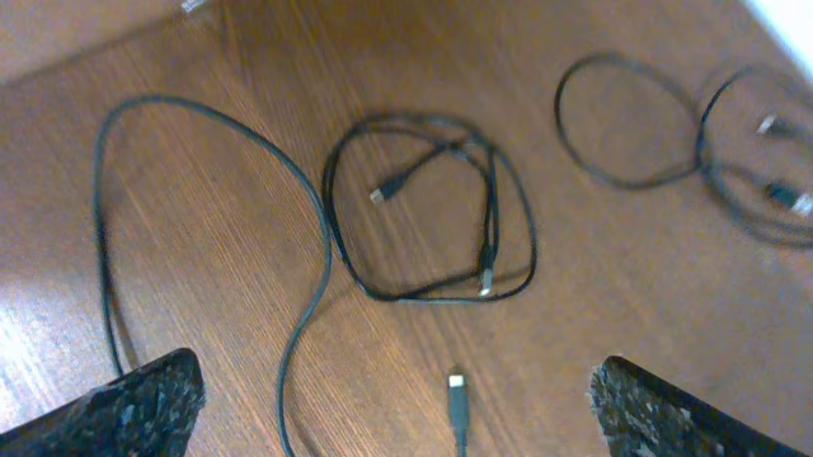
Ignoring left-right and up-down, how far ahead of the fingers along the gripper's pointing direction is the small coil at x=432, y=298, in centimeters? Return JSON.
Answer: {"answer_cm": 15.5}
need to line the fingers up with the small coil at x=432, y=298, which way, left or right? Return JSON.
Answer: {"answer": "right"}
